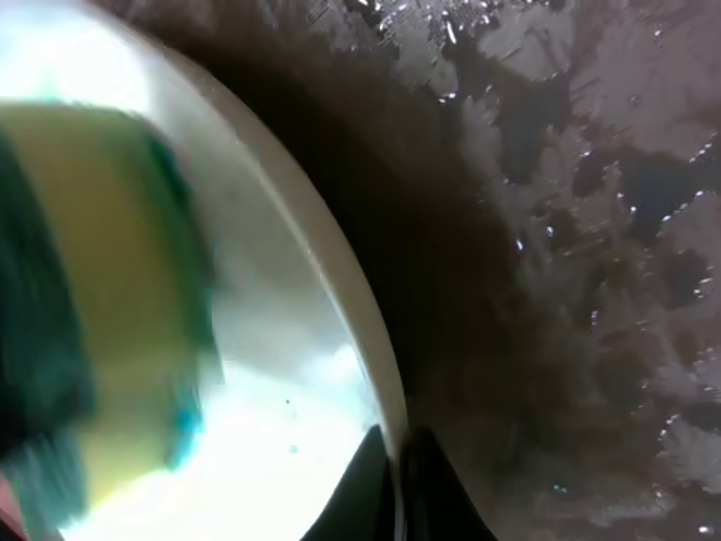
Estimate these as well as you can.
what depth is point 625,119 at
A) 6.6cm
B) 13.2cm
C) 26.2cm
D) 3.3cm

A

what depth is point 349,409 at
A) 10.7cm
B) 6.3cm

A

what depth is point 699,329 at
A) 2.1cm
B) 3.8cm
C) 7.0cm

C

